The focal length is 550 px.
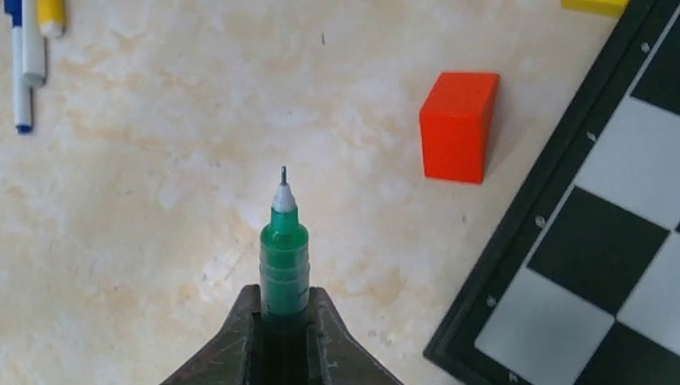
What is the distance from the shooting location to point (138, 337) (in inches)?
11.99

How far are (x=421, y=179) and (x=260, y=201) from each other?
84 millimetres

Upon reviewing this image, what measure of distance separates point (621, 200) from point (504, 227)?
4.1 centimetres

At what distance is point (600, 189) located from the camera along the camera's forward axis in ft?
0.674

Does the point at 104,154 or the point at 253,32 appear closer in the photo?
the point at 253,32

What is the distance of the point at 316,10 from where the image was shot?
0.282 meters

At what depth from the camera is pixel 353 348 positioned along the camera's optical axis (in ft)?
0.320

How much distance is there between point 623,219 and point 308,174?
0.453 ft

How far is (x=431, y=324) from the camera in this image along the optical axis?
243mm

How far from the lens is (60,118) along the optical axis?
0.346 m

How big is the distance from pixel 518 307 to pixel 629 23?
0.111 m

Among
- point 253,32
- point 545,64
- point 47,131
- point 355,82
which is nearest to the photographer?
point 545,64

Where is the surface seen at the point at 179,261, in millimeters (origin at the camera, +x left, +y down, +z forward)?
(89, 38, 299)

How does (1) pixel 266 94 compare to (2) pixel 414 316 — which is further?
(1) pixel 266 94

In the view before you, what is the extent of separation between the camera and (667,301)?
0.193m

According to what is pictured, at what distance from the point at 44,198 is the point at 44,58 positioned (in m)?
0.093

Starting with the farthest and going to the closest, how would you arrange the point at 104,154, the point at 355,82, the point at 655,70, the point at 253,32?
the point at 104,154 → the point at 253,32 → the point at 355,82 → the point at 655,70

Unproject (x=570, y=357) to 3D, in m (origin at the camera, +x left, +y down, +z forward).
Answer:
(-0.084, 0.060, 0.203)

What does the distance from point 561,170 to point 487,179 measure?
0.117ft

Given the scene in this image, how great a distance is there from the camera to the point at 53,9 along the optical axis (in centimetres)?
34.4

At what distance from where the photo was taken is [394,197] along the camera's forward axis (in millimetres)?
256

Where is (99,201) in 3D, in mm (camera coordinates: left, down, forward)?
(146, 5, 326)

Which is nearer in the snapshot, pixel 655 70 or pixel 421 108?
pixel 655 70
